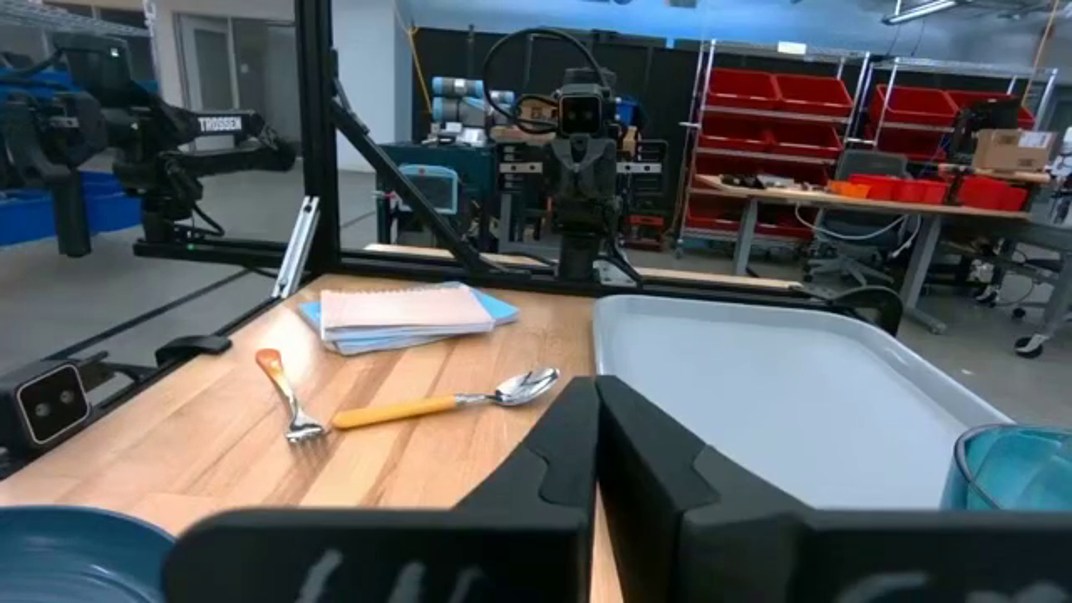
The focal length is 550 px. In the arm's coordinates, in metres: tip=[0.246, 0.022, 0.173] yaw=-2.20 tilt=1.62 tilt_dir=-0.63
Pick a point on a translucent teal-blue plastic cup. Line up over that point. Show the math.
Translucent teal-blue plastic cup: pixel (1010, 471)
Going straight down, the gripper lands: below the image
Gap right in the image ≈ 0.140 m
Gap up in the image ≈ 0.046 m
Image right, in the arm's axes = (cos(yaw), sin(yaw)) = (cos(-2.20), sin(-2.20)) = (-0.589, -0.808)
Image up, in the arm's axes = (-sin(yaw), cos(yaw)) = (0.808, -0.589)
Move = gap right × image right + gap up × image up = 0.140 × (-0.589, -0.808) + 0.046 × (0.808, -0.589) = (-0.045, -0.140) m
Goal = tip + move = (0.246, 0.022) + (-0.045, -0.140) = (0.201, -0.118) m
Length of the move = √((-0.045)² + (-0.140)²) = 0.147 m
Lined up before the move (within 0.02 m)? 0.147 ≥ 0.02, so no
